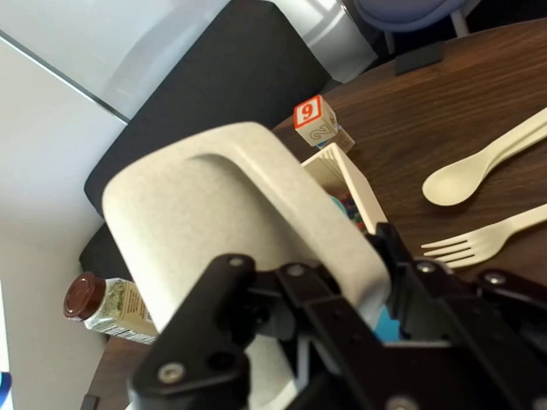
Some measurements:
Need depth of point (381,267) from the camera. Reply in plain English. Roughly 132 mm from the viewpoint.
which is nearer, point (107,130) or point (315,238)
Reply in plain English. Going with point (315,238).
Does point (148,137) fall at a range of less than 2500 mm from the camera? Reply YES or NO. YES
